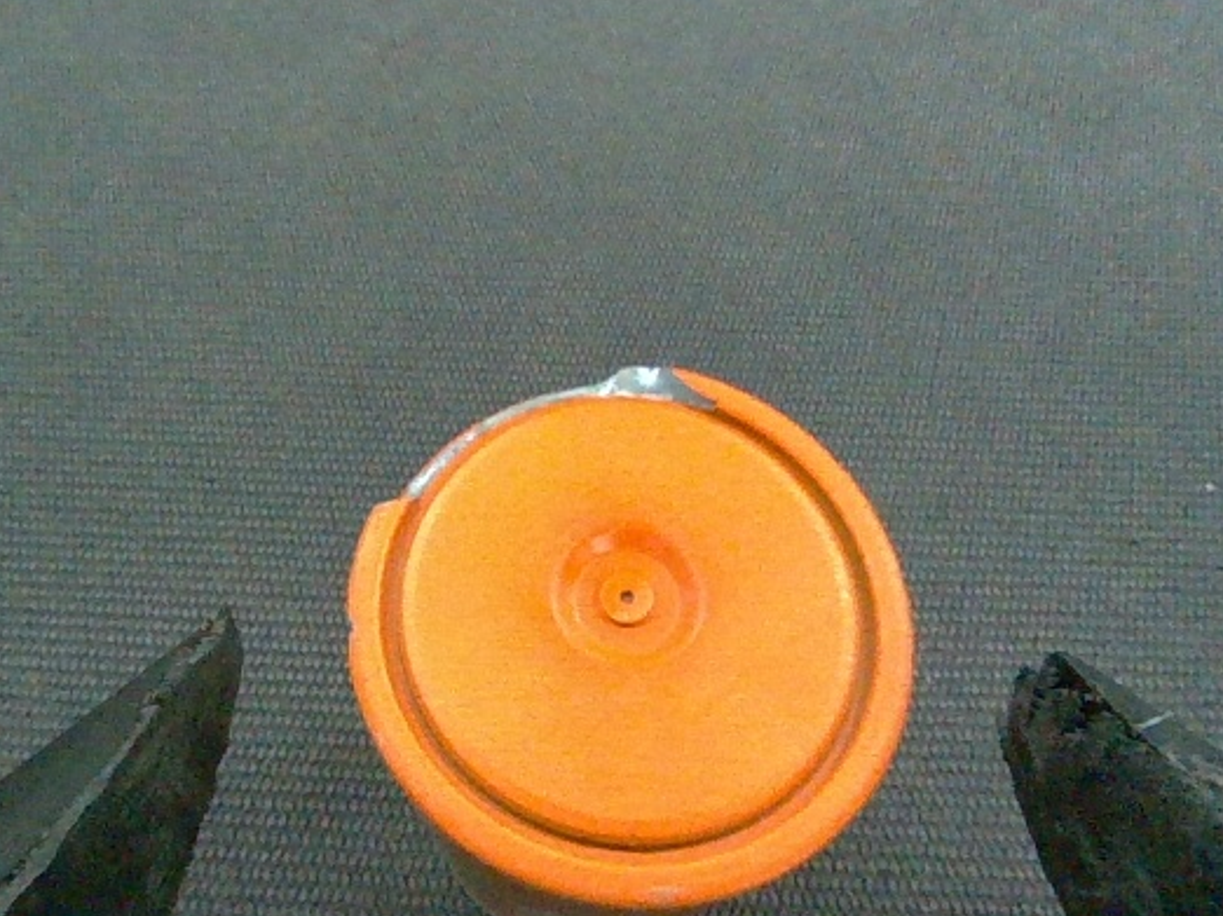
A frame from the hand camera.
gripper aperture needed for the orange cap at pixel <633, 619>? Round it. 5 cm
